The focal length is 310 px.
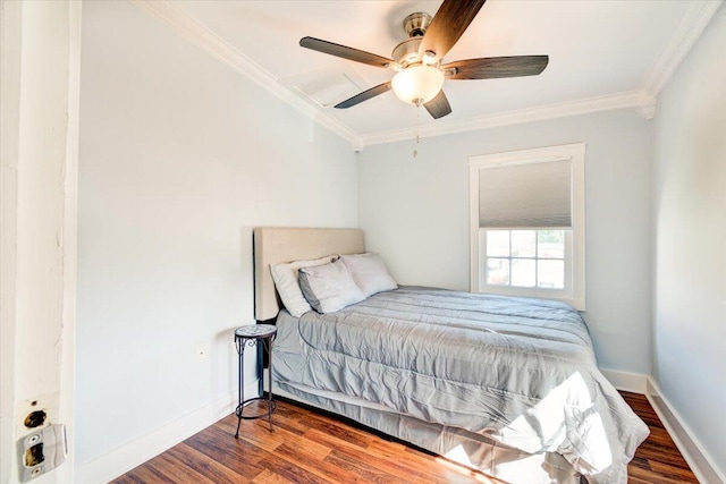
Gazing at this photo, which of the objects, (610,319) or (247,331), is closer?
(247,331)

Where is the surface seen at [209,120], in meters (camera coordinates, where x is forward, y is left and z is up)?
(2.09, 1.04, 0.82)

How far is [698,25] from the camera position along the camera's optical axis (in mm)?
1738

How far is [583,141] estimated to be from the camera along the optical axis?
2.82m

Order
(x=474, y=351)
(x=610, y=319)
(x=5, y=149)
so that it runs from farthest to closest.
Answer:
(x=610, y=319), (x=474, y=351), (x=5, y=149)

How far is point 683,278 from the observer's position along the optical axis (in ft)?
6.32

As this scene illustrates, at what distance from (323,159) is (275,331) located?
192 centimetres

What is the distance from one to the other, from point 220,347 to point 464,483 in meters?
1.71

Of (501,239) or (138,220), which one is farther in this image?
(501,239)

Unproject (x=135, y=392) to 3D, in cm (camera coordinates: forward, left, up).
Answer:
(169, 125, -83)

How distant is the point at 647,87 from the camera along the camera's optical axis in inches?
97.5

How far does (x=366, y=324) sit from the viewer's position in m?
2.09

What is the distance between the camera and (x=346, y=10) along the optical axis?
5.68 feet

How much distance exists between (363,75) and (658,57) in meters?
2.04

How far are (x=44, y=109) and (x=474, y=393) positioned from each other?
1.90 meters

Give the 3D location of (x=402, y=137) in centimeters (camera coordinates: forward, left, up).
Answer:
(361, -46, 123)

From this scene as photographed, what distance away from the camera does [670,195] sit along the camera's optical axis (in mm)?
2127

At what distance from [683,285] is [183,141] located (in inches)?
128

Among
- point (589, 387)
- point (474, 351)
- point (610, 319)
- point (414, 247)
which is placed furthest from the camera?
point (414, 247)

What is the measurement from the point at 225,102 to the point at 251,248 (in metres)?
1.08

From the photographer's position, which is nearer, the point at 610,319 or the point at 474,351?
the point at 474,351

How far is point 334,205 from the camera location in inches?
138

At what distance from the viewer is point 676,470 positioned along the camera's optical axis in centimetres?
170
